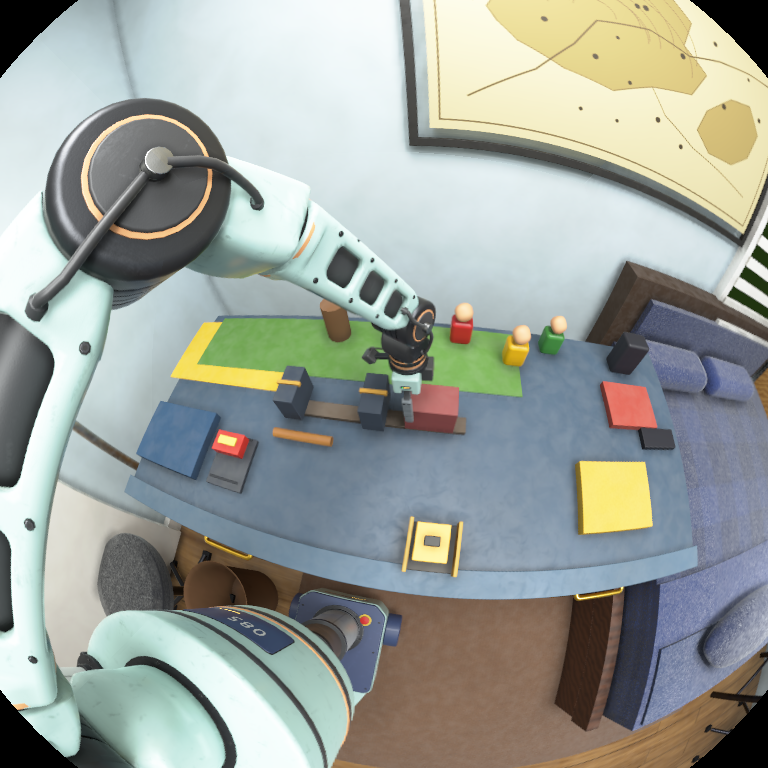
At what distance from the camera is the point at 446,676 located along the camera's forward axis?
0.805 m

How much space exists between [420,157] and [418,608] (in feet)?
5.799

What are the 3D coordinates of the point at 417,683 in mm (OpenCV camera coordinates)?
(144, 1284, 797)

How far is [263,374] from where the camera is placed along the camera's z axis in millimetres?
802

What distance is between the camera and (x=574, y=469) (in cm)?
57.8

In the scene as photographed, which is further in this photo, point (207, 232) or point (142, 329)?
point (142, 329)

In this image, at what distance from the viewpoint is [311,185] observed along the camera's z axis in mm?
957

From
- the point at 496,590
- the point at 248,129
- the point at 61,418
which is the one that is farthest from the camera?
the point at 248,129

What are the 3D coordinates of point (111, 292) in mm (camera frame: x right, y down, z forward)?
(-119, -40, 86)

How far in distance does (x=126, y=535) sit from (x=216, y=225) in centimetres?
133.6

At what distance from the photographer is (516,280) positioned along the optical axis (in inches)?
45.96

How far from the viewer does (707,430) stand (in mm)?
783

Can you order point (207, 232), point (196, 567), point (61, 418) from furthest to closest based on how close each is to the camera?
point (196, 567), point (207, 232), point (61, 418)

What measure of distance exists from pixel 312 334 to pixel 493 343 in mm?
537

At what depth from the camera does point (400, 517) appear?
565mm

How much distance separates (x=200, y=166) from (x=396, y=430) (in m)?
0.634

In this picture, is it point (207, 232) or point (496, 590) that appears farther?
point (496, 590)

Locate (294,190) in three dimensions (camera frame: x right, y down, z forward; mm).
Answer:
(-65, -141, 177)

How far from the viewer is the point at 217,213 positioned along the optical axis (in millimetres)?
118

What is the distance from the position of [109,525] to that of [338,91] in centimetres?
187.7

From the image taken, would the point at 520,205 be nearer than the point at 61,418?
No

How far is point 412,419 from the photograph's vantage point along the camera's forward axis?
590mm

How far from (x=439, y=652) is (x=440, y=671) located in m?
0.101
